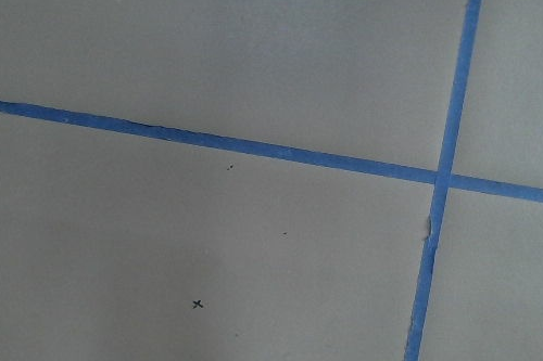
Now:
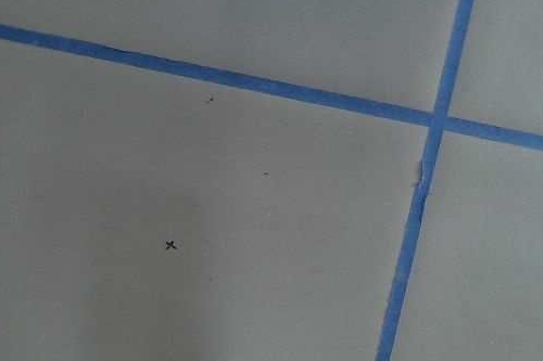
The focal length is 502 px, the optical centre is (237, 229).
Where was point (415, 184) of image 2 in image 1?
[424, 238]
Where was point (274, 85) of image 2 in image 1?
[288, 151]
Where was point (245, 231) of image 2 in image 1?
[267, 288]
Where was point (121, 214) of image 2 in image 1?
[149, 276]
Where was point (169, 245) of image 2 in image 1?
[196, 304]
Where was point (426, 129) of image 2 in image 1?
[432, 186]
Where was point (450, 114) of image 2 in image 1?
[453, 171]
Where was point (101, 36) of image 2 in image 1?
[127, 112]
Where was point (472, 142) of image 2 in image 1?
[476, 197]
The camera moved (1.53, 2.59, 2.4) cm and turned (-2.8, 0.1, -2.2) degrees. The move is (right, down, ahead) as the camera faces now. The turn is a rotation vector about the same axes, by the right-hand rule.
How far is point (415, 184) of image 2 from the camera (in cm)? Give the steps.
Same point in image 1: (424, 238)
Lens distortion: small
Corrected for the turn = (424, 238) rotated by (2.8, -0.1, 2.2) degrees = (423, 221)
Shift in y = 221 - 184 = 37 px
Pixels from centre = 221 - 229 = -8 px
Depth = (focal length * move down - pixels from centre * move ahead) / shift = (502 * 2.59 - (-8) * 2.4) / 37 = (1300.18 - (-19.2)) / 37 = 1319.38 / 37 = 35.7 cm
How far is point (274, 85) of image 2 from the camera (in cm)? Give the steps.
Same point in image 1: (288, 151)
Lens distortion: small
Corrected for the turn = (288, 151) rotated by (2.8, -0.1, 2.2) degrees = (291, 128)
Shift in y = 128 - 85 = 43 px
Pixels from centre = 128 - 229 = -101 px
Depth = (focal length * move down - pixels from centre * move ahead) / shift = (502 * 2.59 - (-101) * 2.4) / 43 = (1300.18 - (-242.4)) / 43 = 1542.58 / 43 = 35.9 cm
